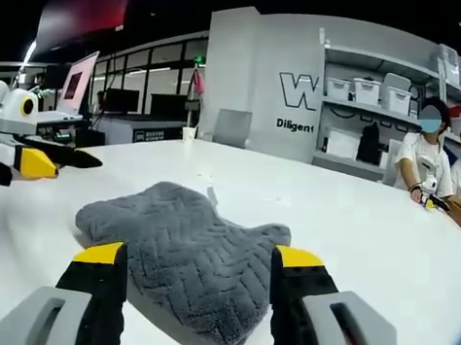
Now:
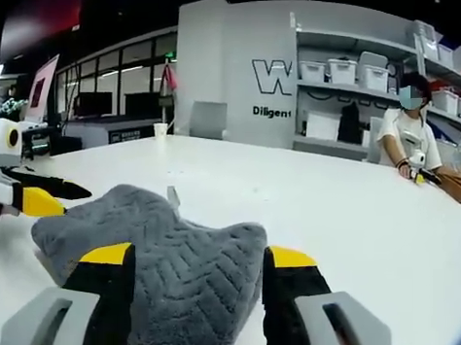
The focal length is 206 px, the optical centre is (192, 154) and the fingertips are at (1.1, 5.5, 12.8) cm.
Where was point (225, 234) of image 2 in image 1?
[256, 232]
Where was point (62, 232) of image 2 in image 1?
[111, 219]
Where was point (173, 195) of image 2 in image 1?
[212, 195]
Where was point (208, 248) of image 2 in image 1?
[243, 241]
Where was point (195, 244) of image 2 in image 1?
[231, 238]
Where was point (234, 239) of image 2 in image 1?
[265, 236]
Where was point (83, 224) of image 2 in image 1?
[129, 213]
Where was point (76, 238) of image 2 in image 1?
[124, 225]
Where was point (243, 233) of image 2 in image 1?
[273, 232]
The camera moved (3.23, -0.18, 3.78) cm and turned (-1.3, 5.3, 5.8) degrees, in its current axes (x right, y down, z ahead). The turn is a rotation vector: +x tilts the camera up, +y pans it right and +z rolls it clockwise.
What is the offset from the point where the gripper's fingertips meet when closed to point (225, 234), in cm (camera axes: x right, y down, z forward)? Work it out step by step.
Same point in image 1: (256, 232)
Lens distortion: too large to triangulate
Depth ≈ 20.0 cm
Right of the camera ≈ 3.3 cm
Down from the camera ≈ 8.4 cm
Offset = (right, down, depth) - fingertips = (3.3, 8.4, 20.0) - (1.1, 5.5, 12.8) = (2.2, 2.9, 7.2) cm
Between the fingers? no
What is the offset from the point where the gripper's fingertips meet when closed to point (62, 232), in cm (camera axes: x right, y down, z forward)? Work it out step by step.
Same point in image 1: (111, 219)
Lens distortion: too large to triangulate
Depth ≈ 17.7 cm
Right of the camera ≈ -13.9 cm
Down from the camera ≈ 8.4 cm
Offset = (right, down, depth) - fingertips = (-13.9, 8.4, 17.7) - (1.1, 5.5, 12.8) = (-15.0, 2.9, 4.9) cm
Between the fingers? no
